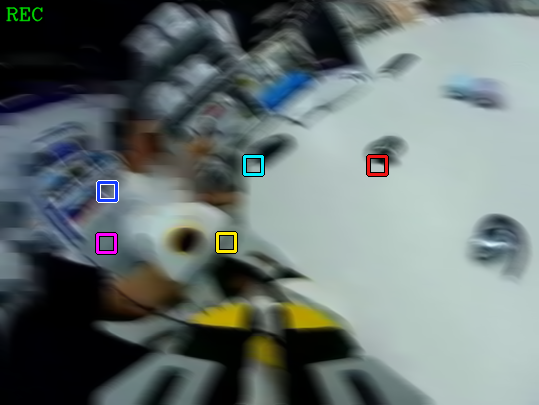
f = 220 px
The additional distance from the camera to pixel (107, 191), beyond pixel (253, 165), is 33.5 inches.
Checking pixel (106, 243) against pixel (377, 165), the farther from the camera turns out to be pixel (106, 243).
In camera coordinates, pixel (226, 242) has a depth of 7.8 inches.
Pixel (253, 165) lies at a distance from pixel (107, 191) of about 59.1 inches.
